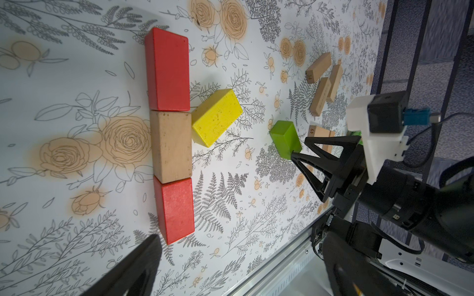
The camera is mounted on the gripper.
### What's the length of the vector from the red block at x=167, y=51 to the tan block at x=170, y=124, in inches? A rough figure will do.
~2 inches

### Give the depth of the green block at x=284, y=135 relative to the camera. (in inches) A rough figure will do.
~10 inches

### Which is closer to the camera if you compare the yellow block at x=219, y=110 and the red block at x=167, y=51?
The red block

